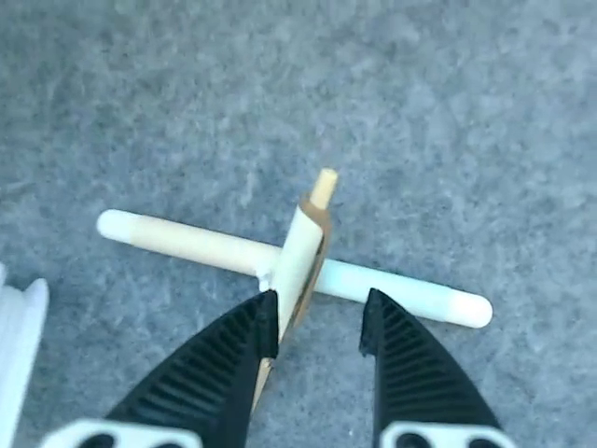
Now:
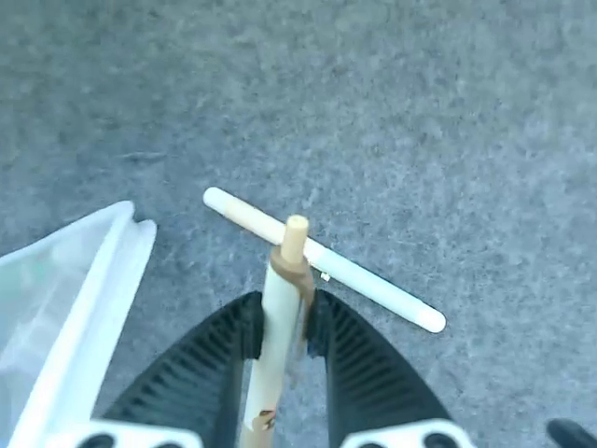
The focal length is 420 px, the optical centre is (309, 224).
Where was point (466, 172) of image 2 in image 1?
[471, 85]
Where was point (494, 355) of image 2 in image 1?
[569, 338]
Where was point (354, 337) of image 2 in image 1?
on the gripper
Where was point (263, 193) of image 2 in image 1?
[182, 199]
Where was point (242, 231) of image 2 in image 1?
[169, 259]
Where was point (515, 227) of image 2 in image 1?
[565, 149]
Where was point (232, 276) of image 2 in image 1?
[180, 322]
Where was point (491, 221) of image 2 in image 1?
[525, 151]
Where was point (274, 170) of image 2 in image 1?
[187, 162]
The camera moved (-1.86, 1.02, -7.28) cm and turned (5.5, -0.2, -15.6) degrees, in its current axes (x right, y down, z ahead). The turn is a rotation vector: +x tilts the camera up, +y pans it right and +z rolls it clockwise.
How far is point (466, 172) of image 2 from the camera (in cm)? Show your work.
Match in image 1: (471, 85)
Lens distortion: small
With the camera's turn undone = (471, 85) rotated by (-5.5, 0.2, 15.6) degrees = (495, 175)
Disparity in x = 495 − 466 = 29 px
Pixels from centre = 495 − 309 = 186 px
Depth = (focal length × move right − pixels from centre × move ahead) / disparity = (420 × (-1.86) − 186 × (-7.28)) / 29 = (-781.2 − (-1354.08)) / 29 = 572.88 / 29 = 19.8 cm
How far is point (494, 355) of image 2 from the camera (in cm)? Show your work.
Match in image 1: (569, 338)
Lens distortion: small
With the camera's turn undone = (569, 338) rotated by (-5.5, 0.2, 15.6) degrees = (534, 452)
Disparity in y = 452 − 355 = 97 px
Pixels from centre = 452 − 224 = 228 px
Depth = (focal length × move down − pixels from centre × move ahead) / disparity = (420 × 1.02 − 228 × (-7.28)) / 97 = (428.4 − (-1659.84)) / 97 = 2088.24 / 97 = 21.5 cm
